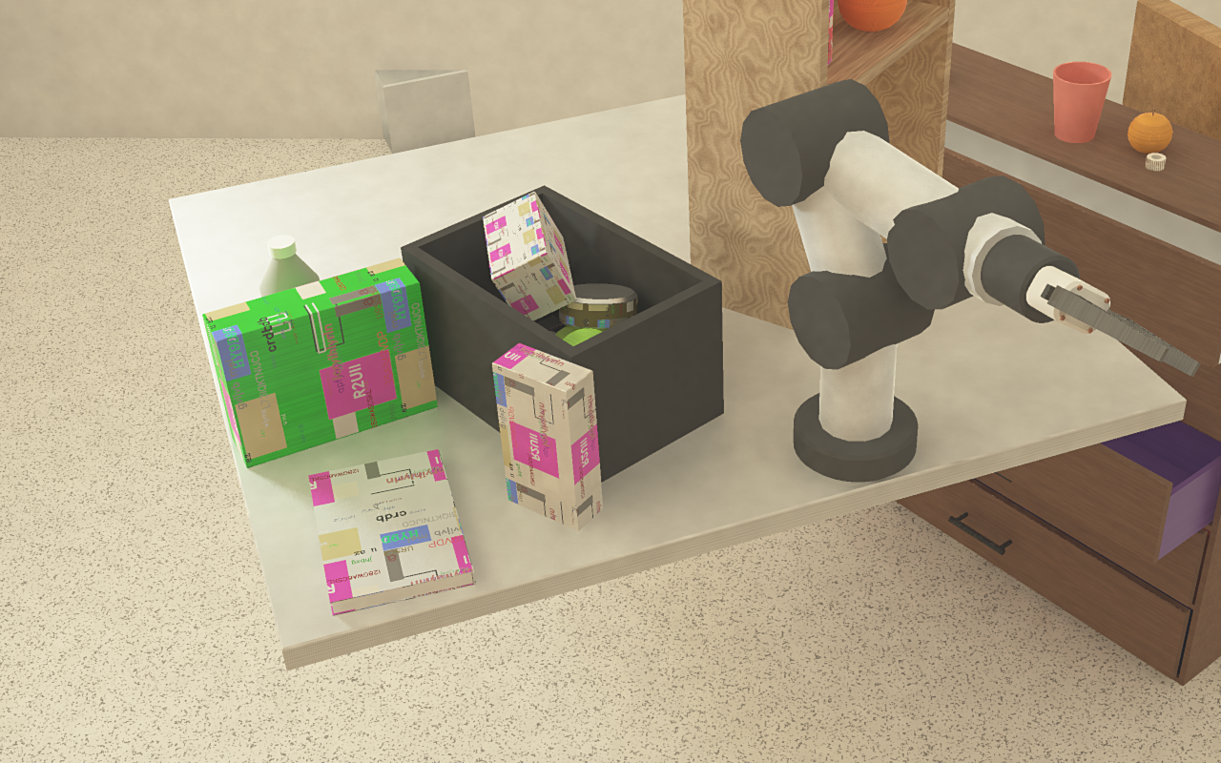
At what distance from the camera does the box near (548, 435) appear?
Answer:
~4.9 feet.
What's the camera depth reading for the can near (599, 306)?
Answer:
~5.4 feet.
Pixel (79, 447) — depth?
Answer:
~10.3 feet.
